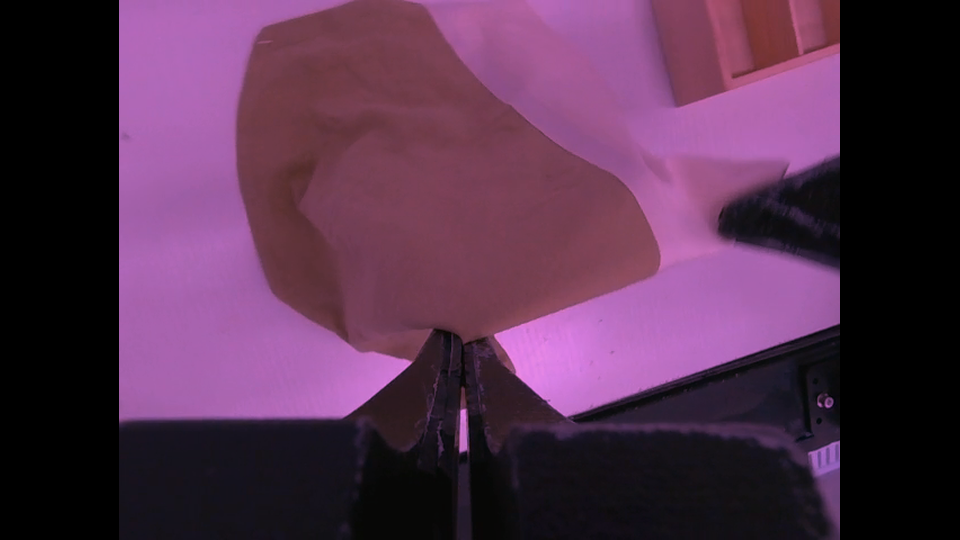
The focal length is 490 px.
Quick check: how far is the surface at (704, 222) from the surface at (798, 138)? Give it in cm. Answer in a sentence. The surface at (704, 222) and the surface at (798, 138) sit about 31.4 cm from each other.
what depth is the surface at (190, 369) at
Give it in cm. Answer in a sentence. By my estimate, the surface at (190, 369) is 32.3 cm from the camera.
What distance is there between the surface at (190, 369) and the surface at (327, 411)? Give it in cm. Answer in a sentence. A string stretched from the surface at (190, 369) to the surface at (327, 411) would measure 9.6 cm.
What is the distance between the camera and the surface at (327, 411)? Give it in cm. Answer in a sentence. The depth of the surface at (327, 411) is 34.8 cm.
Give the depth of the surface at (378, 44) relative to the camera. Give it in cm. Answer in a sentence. The range from the camera to the surface at (378, 44) is 31.8 cm.
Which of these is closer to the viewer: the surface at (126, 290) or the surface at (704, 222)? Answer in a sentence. Comparing how far the surface at (126, 290) and the surface at (704, 222) are from the camera, the nearer is the surface at (704, 222).
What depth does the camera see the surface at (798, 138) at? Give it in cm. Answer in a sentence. Along the camera's viewing axis, the surface at (798, 138) is 41.3 cm out.
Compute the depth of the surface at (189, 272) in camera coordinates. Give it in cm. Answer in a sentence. The picture puts the surface at (189, 272) at a depth of 31.7 cm.
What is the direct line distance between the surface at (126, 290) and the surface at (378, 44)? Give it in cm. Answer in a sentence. The distance of the surface at (126, 290) from the surface at (378, 44) is about 23.1 cm.
